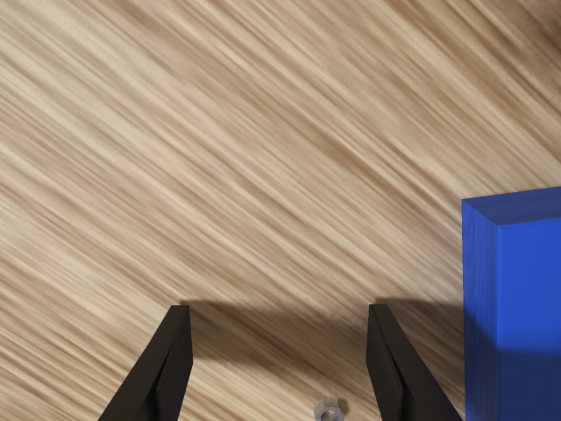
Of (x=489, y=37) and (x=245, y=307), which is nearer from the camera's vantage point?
(x=489, y=37)

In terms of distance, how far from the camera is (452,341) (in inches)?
6.78

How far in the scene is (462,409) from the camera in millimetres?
181

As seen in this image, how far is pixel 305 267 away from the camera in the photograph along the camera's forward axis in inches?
6.39

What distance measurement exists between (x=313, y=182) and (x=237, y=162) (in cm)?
2.5

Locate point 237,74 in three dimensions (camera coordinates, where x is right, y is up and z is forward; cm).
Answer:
(-1.3, 4.0, 14.3)

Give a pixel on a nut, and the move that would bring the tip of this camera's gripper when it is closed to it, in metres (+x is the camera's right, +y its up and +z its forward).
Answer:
[329,406], offset (0.018, -0.028, 0.009)

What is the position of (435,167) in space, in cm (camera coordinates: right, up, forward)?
(4.9, 1.4, 15.3)

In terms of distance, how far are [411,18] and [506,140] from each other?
1.89 inches

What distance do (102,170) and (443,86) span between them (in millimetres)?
107

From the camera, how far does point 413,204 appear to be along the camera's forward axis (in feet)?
0.51

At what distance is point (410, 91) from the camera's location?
146 millimetres

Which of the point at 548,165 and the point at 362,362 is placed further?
the point at 362,362

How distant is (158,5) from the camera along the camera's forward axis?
0.450 ft

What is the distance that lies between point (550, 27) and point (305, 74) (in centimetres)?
7.2

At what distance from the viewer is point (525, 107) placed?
14.8cm

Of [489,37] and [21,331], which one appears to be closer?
[489,37]

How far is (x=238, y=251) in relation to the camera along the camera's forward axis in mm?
160

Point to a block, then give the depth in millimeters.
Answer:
(512, 305), 137 millimeters
